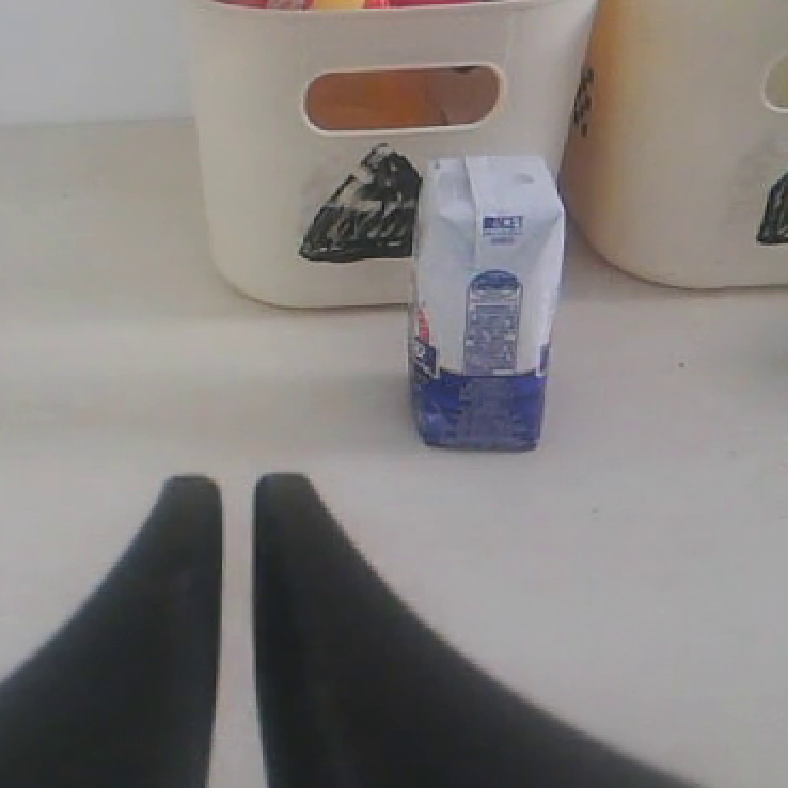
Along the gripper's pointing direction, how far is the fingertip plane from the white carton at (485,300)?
23.7 cm
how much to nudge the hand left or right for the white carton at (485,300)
right by 8.2 cm
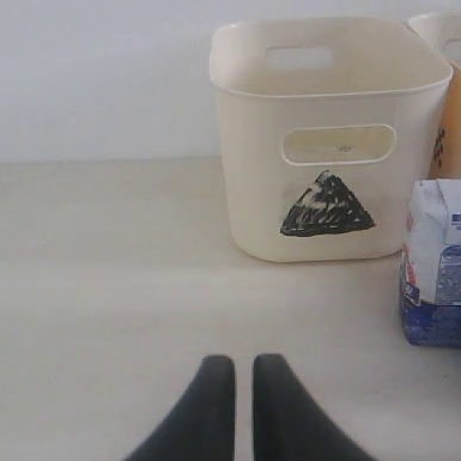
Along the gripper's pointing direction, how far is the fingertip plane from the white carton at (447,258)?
22.1 cm
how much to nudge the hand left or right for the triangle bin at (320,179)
right by 5.3 cm
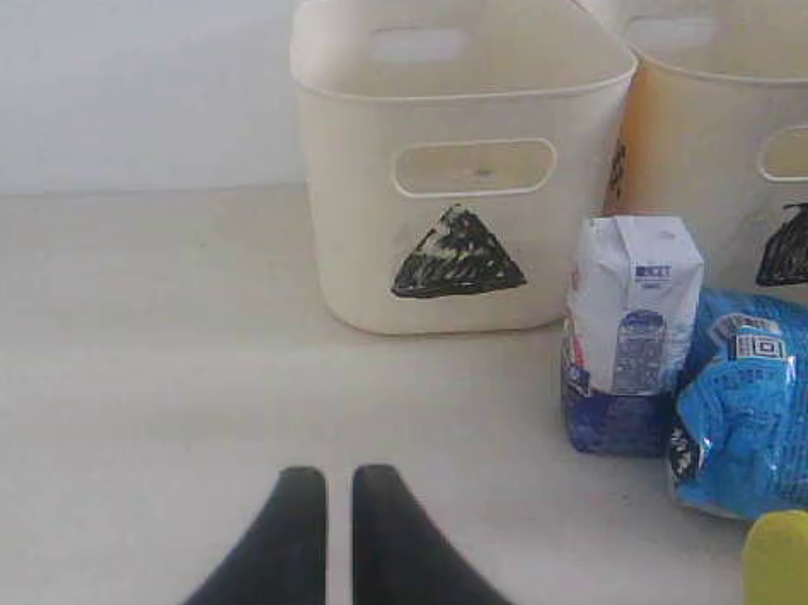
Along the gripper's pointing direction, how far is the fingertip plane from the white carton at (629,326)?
22.0 cm
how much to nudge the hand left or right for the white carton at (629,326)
right by 11.5 cm
